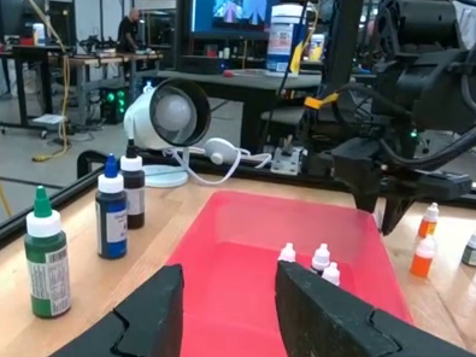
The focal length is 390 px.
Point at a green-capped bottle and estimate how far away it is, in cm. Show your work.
Position in the image: (46, 236)
Edges: (39, 187), (53, 317)
Apparent size = sqrt((53 - 39)**2 + (317 - 187)**2) = 131 px
Actual size ~ 11.7 cm
Depth = focal length * actual size / apparent size = 390 * 11.7 / 131 = 34.8 cm
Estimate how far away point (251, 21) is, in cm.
131.2
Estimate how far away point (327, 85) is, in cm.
65.3
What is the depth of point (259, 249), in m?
0.481
